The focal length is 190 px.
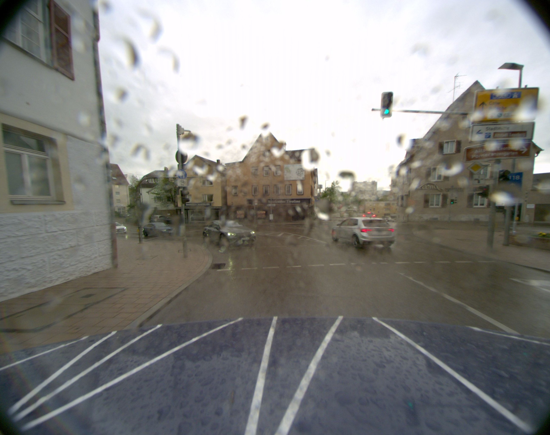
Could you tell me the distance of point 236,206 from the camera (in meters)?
31.7

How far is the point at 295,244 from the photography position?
1138cm

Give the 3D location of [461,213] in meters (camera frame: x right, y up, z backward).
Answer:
(22.21, 0.70, -23.09)

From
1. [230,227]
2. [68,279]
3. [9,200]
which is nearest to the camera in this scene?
[9,200]

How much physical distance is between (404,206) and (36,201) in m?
33.0

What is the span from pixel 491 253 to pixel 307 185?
22.0 m

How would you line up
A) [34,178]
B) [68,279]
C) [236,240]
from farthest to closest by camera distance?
[236,240] → [68,279] → [34,178]

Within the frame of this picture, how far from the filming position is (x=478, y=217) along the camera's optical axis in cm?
2258

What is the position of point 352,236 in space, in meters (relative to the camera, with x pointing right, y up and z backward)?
(3.68, -0.81, -9.26)

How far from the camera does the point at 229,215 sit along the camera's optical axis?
32.1 metres

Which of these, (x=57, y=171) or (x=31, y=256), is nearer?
(x=31, y=256)

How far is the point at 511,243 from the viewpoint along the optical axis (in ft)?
30.6

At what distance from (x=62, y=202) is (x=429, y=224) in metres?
28.7

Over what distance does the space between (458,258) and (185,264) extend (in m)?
10.2

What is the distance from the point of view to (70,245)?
475 centimetres

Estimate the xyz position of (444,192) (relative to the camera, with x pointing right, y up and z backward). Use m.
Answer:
(20.42, 3.35, -23.43)

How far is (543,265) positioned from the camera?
20.2 feet

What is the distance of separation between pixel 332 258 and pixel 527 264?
6205 millimetres

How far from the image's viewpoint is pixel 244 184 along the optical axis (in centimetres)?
3088

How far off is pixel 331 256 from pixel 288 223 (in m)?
17.7

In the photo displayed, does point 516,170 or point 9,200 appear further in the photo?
point 516,170

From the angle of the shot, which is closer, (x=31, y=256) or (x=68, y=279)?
(x=31, y=256)

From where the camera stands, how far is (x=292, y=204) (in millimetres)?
29363
